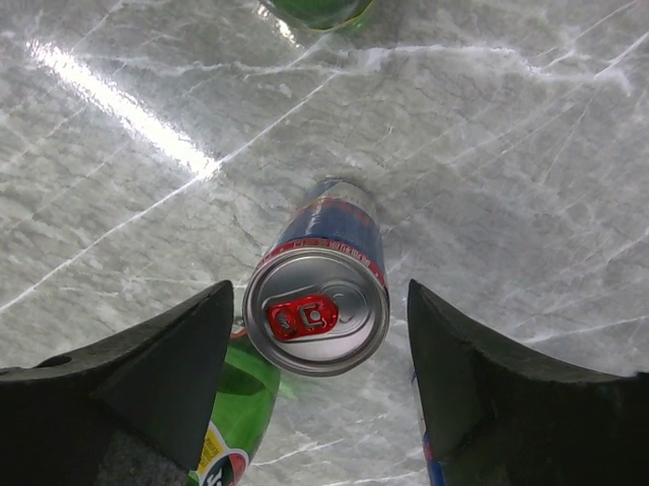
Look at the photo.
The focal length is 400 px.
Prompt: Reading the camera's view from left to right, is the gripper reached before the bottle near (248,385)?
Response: no

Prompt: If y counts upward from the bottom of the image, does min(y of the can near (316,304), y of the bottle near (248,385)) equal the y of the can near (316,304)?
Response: no

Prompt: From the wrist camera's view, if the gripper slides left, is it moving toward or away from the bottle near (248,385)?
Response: toward

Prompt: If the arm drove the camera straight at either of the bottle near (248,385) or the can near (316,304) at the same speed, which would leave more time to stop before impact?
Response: the bottle

